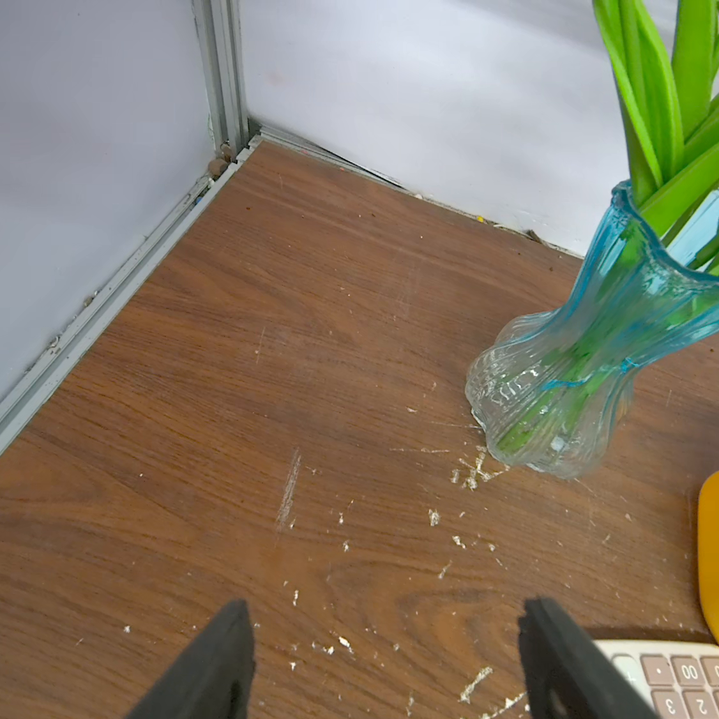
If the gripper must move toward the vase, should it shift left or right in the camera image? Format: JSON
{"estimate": "right"}

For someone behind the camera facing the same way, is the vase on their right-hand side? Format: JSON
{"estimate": "yes"}

